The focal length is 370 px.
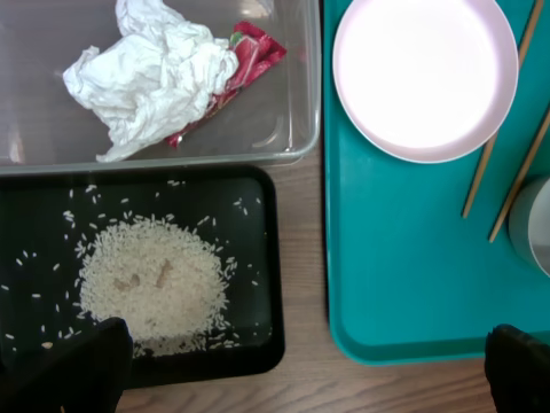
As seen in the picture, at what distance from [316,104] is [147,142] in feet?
0.439

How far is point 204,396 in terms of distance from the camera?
37.5cm

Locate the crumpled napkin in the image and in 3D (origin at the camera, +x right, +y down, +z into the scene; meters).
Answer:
[149, 69], at (-0.101, -0.112, 0.314)

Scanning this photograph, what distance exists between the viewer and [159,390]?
0.374 metres

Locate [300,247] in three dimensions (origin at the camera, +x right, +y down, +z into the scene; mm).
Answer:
(26, 40, 370)

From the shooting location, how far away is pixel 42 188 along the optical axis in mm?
356

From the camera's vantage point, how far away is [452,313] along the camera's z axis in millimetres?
376

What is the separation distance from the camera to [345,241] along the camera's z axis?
0.369 metres

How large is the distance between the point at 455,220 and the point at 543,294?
0.134 meters

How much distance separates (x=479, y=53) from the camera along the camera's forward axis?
358mm

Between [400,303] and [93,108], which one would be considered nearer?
[93,108]

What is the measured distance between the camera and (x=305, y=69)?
0.348 m

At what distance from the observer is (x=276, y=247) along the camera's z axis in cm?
35.6

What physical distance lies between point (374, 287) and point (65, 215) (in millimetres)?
301

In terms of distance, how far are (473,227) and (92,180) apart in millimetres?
377

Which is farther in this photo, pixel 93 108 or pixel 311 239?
pixel 311 239

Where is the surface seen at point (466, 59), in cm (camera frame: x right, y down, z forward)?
(19.4, -15.0, 35.9)
